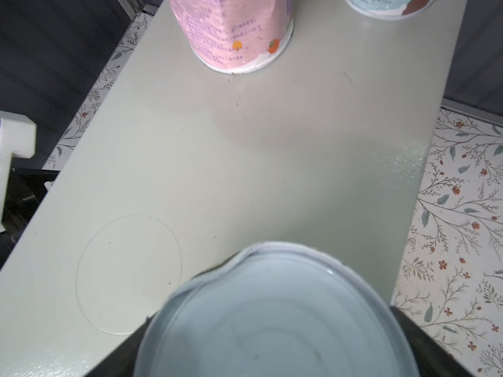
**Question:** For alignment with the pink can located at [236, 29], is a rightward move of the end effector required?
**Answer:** no

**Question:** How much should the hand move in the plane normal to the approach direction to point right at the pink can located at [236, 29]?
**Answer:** 0.022 m left / 0.106 m up

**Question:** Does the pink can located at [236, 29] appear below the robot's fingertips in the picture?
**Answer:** no

